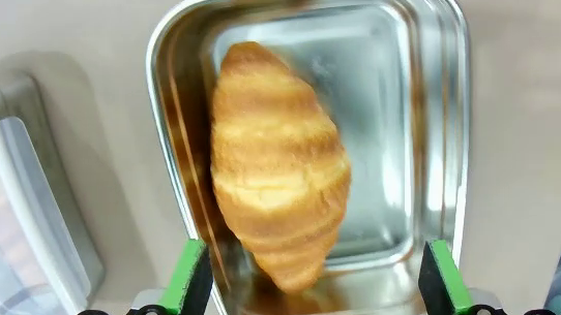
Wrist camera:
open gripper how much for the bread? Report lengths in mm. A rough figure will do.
Close to 67 millimeters.
